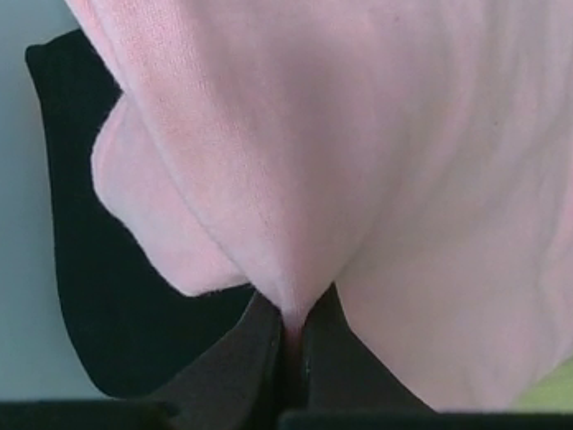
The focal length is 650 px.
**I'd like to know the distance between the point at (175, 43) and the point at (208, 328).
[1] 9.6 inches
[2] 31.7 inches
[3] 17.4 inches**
[1] 9.6 inches

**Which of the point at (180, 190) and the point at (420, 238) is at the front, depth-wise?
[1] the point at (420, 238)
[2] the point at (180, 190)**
[2] the point at (180, 190)

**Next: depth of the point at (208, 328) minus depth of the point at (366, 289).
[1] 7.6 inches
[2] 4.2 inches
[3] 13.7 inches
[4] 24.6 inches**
[1] 7.6 inches

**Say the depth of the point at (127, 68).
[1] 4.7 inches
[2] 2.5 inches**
[1] 4.7 inches

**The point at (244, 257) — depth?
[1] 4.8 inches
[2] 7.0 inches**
[1] 4.8 inches

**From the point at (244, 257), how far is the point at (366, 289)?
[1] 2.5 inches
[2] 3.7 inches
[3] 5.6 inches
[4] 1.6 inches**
[4] 1.6 inches

